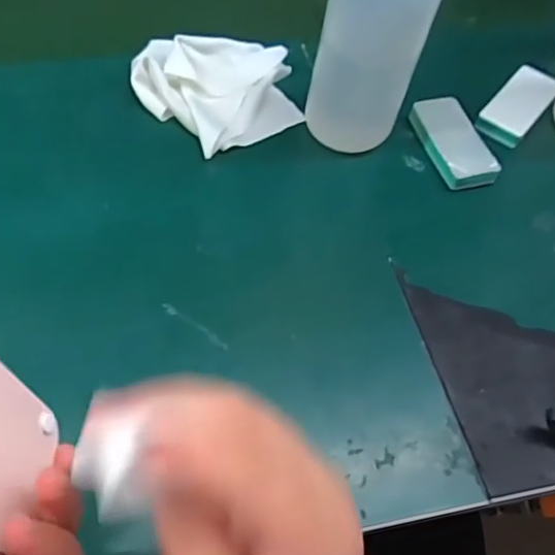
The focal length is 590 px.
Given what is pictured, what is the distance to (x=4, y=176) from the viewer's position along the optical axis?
1.506 feet

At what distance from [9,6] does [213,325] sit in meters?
0.696

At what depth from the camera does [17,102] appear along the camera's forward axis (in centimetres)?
50.9

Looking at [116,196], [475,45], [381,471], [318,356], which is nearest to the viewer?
[381,471]

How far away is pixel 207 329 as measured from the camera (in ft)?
1.315

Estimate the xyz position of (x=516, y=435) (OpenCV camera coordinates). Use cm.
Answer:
(15.4, 10.3, 38.5)

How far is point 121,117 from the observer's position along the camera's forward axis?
511mm

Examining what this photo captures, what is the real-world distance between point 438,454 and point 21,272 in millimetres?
311

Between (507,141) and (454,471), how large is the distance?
304 mm

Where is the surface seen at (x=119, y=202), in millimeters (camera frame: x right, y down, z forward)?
(-124, -57, 459)

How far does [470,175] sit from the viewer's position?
0.496 meters

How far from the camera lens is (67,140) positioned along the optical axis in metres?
0.489

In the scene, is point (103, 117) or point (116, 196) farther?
point (103, 117)

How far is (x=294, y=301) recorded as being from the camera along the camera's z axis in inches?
16.49

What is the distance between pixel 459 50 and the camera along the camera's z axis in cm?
61.3

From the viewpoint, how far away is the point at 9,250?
422mm

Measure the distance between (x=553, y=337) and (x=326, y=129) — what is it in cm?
24.1

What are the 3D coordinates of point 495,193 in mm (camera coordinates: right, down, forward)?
(178, -67, 509)

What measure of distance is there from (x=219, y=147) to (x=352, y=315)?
18.2 cm

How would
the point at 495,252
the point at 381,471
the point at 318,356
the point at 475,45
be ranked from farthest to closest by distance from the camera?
1. the point at 475,45
2. the point at 495,252
3. the point at 318,356
4. the point at 381,471

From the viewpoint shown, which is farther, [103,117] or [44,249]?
[103,117]

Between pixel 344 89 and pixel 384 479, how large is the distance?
0.298 metres

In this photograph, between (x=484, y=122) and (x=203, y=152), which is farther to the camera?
(x=484, y=122)
